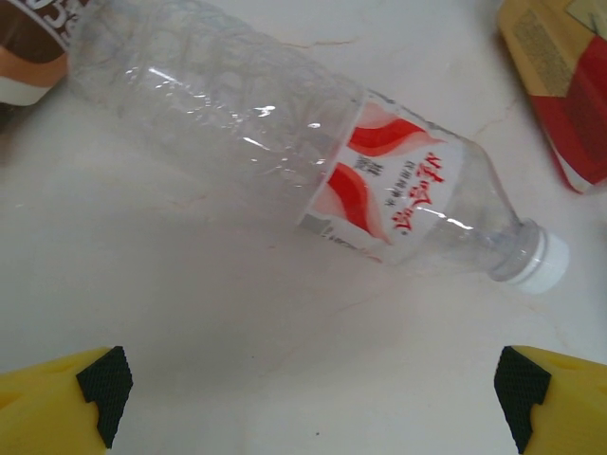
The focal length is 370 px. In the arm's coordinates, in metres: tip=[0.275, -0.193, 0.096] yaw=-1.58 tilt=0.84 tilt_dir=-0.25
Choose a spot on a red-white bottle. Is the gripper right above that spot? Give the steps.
Red-white bottle: at (379, 199)
Spot straight below the gripper: (264, 367)
Error right in the image ≈ 0.033 m
Error up in the image ≈ 0.058 m
Image right, in the arm's axes = (cos(yaw), sin(yaw)) = (cos(-1.58), sin(-1.58)) = (-0.009, -1.000)
Image up, in the arm's axes = (-sin(yaw), cos(yaw)) = (1.000, -0.009)
Move = error right * image right + error up * image up = 0.033 * (-0.009, -1.000) + 0.058 * (1.000, -0.009) = (0.058, -0.034) m
Target = tip + move = (0.275, -0.193) + (0.058, -0.034) = (0.333, -0.227) m
Distance to move = sqrt(0.058^2 + (-0.034)^2) = 0.067 m
Lined up (within 0.02 m)? 0.067 >= 0.02, so no
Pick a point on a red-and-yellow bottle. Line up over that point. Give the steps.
Red-and-yellow bottle: at (560, 95)
Spot straight below the gripper: (264, 367)
Error right in the image ≈ 0.170 m
Error up in the image ≈ 0.152 m
Image right, in the arm's axes = (cos(yaw), sin(yaw)) = (cos(-1.58), sin(-1.58)) = (-0.009, -1.000)
Image up, in the arm's axes = (-sin(yaw), cos(yaw)) = (1.000, -0.009)
Move = error right * image right + error up * image up = 0.170 * (-0.009, -1.000) + 0.152 * (1.000, -0.009) = (0.150, -0.171) m
Target = tip + move = (0.275, -0.193) + (0.150, -0.171) = (0.425, -0.364) m
Distance to move = sqrt(0.150^2 + (-0.171)^2) = 0.227 m
Lined up to begin with (within 0.02 m)? 0.227 >= 0.02, so no
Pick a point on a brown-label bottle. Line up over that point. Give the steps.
Brown-label bottle: at (28, 43)
Spot straight below the gripper: (264, 367)
Error right in the image ≈ -0.105 m
Error up in the image ≈ 0.123 m
Image right, in the arm's axes = (cos(yaw), sin(yaw)) = (cos(-1.58), sin(-1.58)) = (-0.009, -1.000)
Image up, in the arm's axes = (-sin(yaw), cos(yaw)) = (1.000, -0.009)
Move = error right * image right + error up * image up = -0.105 * (-0.009, -1.000) + 0.123 * (1.000, -0.009) = (0.124, 0.104) m
Target = tip + move = (0.275, -0.193) + (0.124, 0.104) = (0.399, -0.089) m
Distance to move = sqrt(0.124^2 + 0.104^2) = 0.162 m
Lined up to begin with (within 0.02 m)? 0.162 >= 0.02, so no
